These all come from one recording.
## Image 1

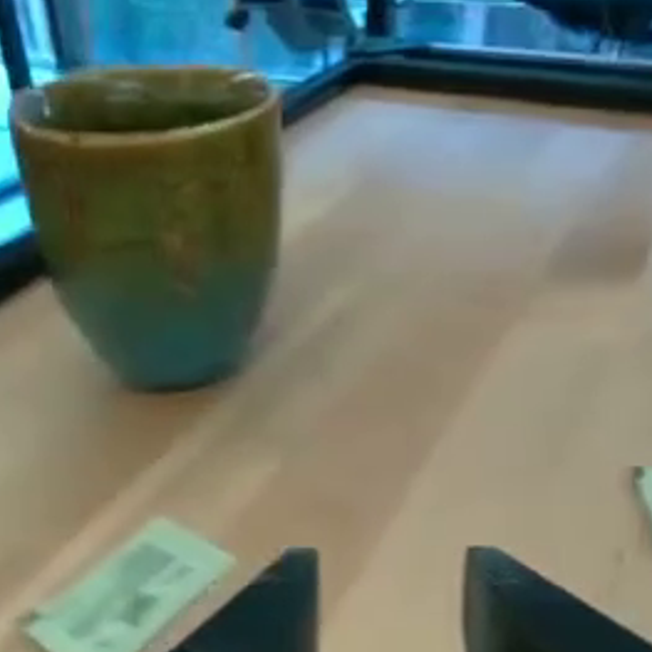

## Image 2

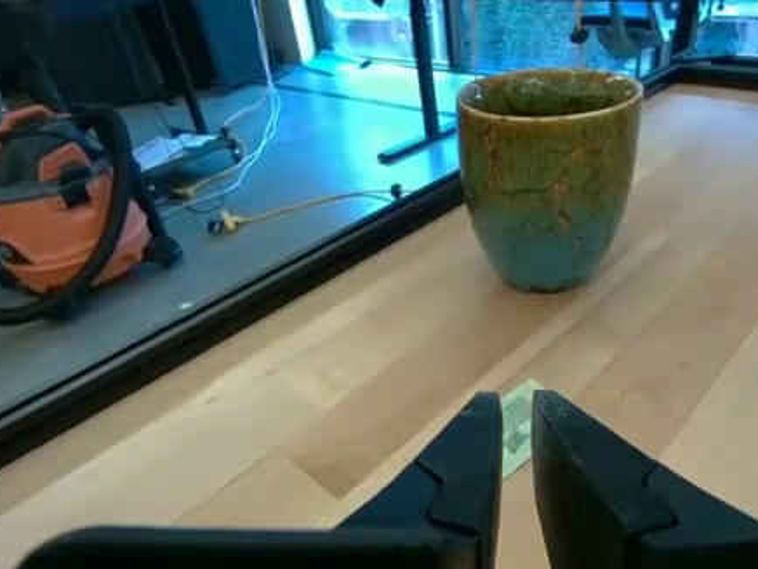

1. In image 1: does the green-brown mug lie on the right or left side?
left
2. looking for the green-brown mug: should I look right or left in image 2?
right
